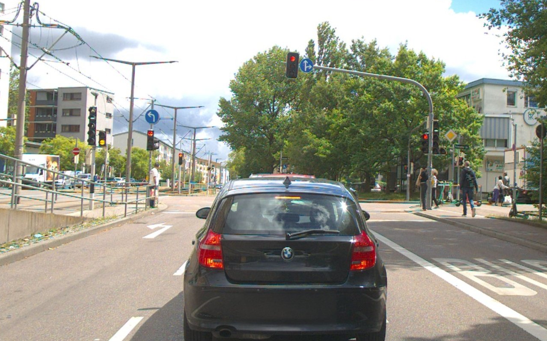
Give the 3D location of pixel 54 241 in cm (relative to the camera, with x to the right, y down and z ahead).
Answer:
(-420, 129, 1345)

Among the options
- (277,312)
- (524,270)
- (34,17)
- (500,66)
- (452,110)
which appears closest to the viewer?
(277,312)

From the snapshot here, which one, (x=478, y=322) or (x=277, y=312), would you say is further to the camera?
(x=478, y=322)

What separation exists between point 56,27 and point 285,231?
85.4ft

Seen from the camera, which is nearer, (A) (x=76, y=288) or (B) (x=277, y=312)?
(B) (x=277, y=312)

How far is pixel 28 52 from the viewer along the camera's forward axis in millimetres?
28821

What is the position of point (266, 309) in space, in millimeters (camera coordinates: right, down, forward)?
(-48, 984, 5139)

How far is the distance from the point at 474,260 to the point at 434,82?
45.0 metres

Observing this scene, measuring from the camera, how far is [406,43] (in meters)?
71.2

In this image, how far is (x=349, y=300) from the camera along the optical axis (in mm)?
5278

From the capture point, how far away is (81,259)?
11669 mm

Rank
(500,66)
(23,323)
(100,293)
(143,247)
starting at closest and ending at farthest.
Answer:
(23,323) < (100,293) < (143,247) < (500,66)

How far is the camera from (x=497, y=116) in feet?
202

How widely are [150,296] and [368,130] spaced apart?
48841mm

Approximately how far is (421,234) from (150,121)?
15098 mm

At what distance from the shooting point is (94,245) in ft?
45.8

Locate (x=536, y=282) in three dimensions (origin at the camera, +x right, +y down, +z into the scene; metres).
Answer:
(3.73, 1.52, 9.70)

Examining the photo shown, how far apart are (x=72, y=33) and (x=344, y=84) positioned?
44650mm

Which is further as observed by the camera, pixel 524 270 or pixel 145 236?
pixel 145 236

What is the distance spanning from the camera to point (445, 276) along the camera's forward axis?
10.2 meters

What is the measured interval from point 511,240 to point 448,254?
3749 mm

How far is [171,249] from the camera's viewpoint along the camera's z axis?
13.6m

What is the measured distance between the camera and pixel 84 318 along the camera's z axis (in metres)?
7.15
